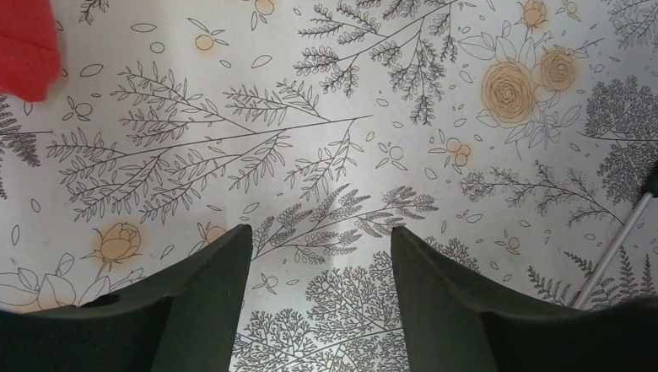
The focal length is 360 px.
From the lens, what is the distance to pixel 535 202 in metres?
0.226

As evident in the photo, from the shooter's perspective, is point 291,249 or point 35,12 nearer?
point 35,12

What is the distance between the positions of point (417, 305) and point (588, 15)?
0.247 metres

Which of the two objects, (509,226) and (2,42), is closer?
(2,42)

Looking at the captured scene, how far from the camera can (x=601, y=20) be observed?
0.241 metres

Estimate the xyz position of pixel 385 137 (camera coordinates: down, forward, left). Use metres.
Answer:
(-0.027, 0.203, -0.031)

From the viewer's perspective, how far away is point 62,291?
0.164m

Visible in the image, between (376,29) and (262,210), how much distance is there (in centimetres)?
11.9

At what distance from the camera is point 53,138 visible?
16.4 cm

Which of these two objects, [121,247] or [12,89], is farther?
[121,247]

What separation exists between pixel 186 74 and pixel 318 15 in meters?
0.076

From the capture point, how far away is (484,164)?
21.8 cm

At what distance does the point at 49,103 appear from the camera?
164 mm

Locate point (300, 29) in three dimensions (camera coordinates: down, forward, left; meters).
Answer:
(-0.084, 0.193, 0.015)

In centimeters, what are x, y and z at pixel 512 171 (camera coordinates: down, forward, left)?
(-0.9, 22.2, -11.3)

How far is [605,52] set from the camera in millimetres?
241

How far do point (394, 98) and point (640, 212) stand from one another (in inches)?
7.33

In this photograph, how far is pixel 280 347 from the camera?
0.187 m

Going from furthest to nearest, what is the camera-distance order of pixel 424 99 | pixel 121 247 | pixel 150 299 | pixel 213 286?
1. pixel 424 99
2. pixel 121 247
3. pixel 213 286
4. pixel 150 299

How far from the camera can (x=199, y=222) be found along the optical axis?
179mm

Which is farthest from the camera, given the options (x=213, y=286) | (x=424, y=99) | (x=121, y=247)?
(x=424, y=99)

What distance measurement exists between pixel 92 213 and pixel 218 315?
10.5 cm

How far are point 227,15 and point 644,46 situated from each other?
0.279 metres
